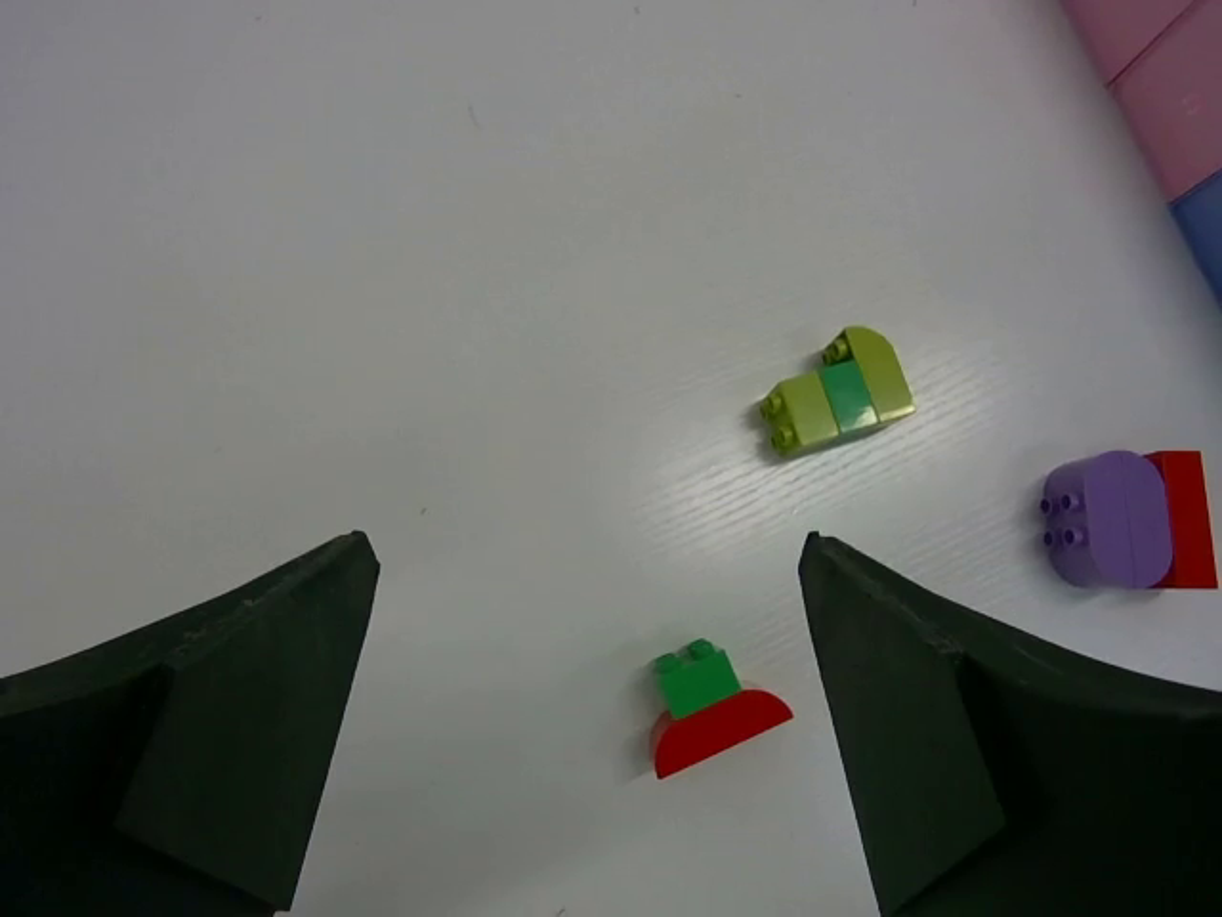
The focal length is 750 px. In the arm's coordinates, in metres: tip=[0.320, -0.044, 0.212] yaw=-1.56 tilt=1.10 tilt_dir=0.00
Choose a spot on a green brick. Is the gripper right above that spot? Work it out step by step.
Green brick: pixel (697, 677)
Where the gripper would land: (598, 599)
Gap right in the picture ≈ 0.042 m
Gap up in the picture ≈ -0.033 m
Picture right, in the arm's axes = (cos(yaw), sin(yaw)) = (cos(-1.56), sin(-1.56)) = (0.011, -1.000)
Picture up, in the arm's axes = (-sin(yaw), cos(yaw)) = (1.000, 0.011)
Move = gap right * picture right + gap up * picture up = 0.042 * (0.011, -1.000) + (-0.033) * (1.000, 0.011) = (-0.033, -0.042) m
New position = tip + move = (0.320, -0.044) + (-0.033, -0.042) = (0.287, -0.086) m
Distance to move = sqrt((-0.033)^2 + (-0.042)^2) = 0.053 m
Lined up (within 0.02 m)? 0.053 >= 0.02, so no
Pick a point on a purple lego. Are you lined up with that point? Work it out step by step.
Purple lego: pixel (1104, 501)
Where the gripper would land: (598, 599)
Gap right in the picture ≈ 0.229 m
Gap up in the picture ≈ 0.040 m
Picture right, in the arm's axes = (cos(yaw), sin(yaw)) = (cos(-1.56), sin(-1.56)) = (0.011, -1.000)
Picture up, in the arm's axes = (-sin(yaw), cos(yaw)) = (1.000, 0.011)
Move = gap right * picture right + gap up * picture up = 0.229 * (0.011, -1.000) + 0.040 * (1.000, 0.011) = (0.043, -0.229) m
New position = tip + move = (0.320, -0.044) + (0.043, -0.229) = (0.363, -0.273) m
Distance to move = sqrt(0.043^2 + (-0.229)^2) = 0.233 m
Lined up (within 0.02 m)? 0.233 >= 0.02, so no
